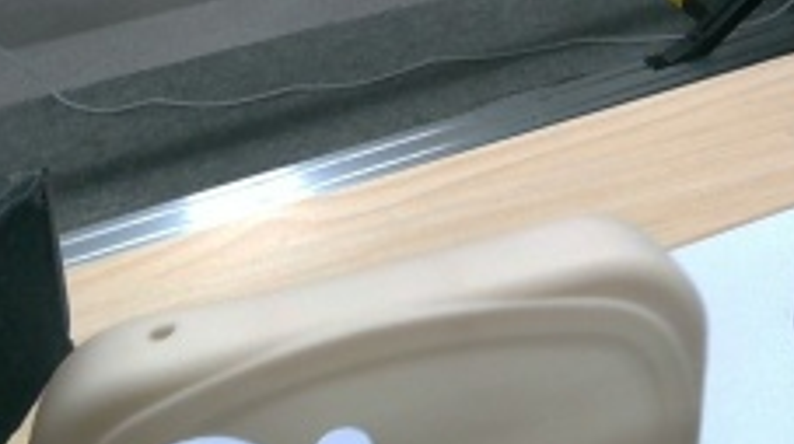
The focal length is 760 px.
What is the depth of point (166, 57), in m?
1.57
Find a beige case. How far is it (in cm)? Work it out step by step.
Pixel: (501, 354)
Edge pixels: (47, 388), (701, 388)
Apparent span = 701 - 47 = 654 px
Actual span ≈ 7.5 cm
Distance from the camera = focal length · actual span / apparent span = 760 · 7.5 / 654 = 8.7 cm
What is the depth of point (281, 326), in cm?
8.2
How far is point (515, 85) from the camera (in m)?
1.42
